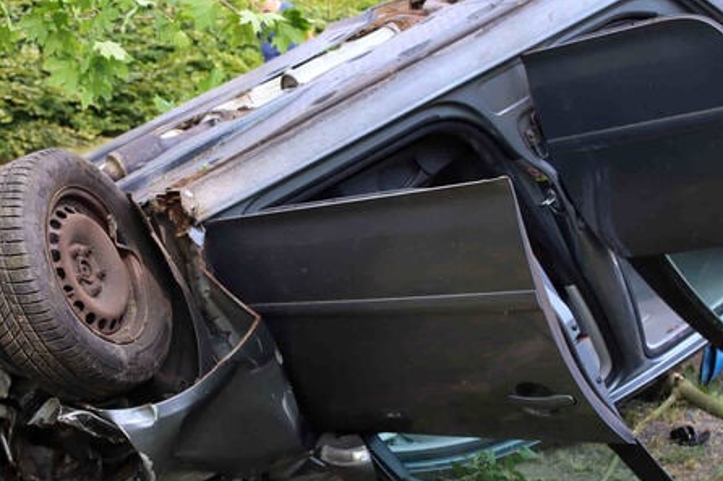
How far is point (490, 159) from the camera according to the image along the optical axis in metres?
4.30

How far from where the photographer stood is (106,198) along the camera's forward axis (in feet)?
13.8

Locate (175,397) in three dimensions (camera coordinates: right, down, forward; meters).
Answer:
(-0.56, 0.47, 4.14)

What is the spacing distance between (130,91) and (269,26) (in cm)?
991

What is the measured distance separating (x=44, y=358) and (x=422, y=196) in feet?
3.96

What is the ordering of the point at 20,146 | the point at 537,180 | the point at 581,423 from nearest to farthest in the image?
the point at 581,423 < the point at 537,180 < the point at 20,146

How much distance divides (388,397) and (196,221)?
30.6 inches

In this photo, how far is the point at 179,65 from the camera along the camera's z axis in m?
14.0

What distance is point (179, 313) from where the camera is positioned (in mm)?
4362

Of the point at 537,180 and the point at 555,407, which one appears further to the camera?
the point at 537,180

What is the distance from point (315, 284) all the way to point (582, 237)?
2.94ft

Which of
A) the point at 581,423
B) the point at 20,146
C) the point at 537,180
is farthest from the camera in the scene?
the point at 20,146

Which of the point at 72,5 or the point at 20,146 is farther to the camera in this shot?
the point at 20,146

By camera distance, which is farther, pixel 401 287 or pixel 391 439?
pixel 391 439

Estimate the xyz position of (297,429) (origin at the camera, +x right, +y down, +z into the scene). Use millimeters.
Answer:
(-197, 584, 4259)

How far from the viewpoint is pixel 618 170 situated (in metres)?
4.11

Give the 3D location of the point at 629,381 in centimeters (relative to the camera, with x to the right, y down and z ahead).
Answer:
(85, 45, 448)

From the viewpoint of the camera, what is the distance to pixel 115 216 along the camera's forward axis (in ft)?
13.9

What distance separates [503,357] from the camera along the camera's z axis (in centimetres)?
358

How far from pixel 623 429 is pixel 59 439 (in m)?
1.85

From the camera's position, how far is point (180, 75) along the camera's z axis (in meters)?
14.1

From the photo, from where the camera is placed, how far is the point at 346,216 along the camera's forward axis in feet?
12.1

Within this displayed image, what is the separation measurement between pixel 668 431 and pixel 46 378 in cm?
245
